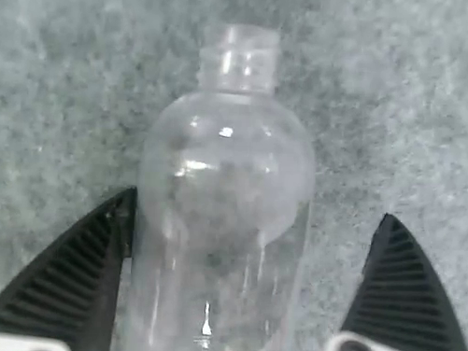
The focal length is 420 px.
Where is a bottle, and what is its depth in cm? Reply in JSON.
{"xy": [227, 172], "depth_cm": 11.6}
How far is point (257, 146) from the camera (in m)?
0.117
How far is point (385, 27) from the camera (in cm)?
13.2
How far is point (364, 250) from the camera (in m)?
0.139
